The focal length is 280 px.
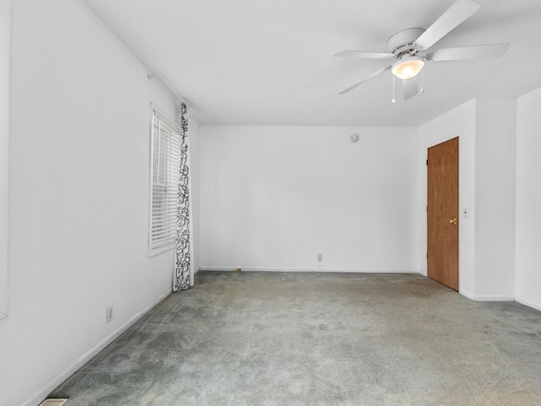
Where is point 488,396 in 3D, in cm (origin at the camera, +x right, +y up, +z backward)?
(133, -118, -171)

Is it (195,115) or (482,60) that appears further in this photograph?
(195,115)

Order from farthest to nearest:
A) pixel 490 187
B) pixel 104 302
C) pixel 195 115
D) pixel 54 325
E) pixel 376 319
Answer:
pixel 195 115, pixel 490 187, pixel 376 319, pixel 104 302, pixel 54 325

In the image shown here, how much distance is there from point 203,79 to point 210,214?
2413mm

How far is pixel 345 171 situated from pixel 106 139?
3.67 meters

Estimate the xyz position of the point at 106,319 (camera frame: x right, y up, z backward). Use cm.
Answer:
(-131, -93, -229)

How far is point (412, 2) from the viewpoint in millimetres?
1847

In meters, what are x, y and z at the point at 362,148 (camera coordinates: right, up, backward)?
(1.59, 0.93, -4.85)

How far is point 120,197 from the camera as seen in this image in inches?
96.8

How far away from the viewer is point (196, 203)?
4793 millimetres

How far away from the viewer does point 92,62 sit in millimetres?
2081

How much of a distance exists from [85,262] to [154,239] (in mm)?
1216

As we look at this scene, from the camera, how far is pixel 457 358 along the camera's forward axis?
2127 millimetres

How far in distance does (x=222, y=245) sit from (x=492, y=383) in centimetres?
385

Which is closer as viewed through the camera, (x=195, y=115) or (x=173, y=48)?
(x=173, y=48)

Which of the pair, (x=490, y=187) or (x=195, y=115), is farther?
(x=195, y=115)

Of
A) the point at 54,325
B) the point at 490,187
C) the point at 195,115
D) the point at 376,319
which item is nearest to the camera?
the point at 54,325

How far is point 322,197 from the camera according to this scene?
15.9 feet

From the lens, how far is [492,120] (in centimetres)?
345

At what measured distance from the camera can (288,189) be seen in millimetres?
4859

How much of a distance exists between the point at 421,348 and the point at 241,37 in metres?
2.90

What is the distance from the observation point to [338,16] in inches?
79.1

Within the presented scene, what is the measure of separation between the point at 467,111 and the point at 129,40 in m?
3.90
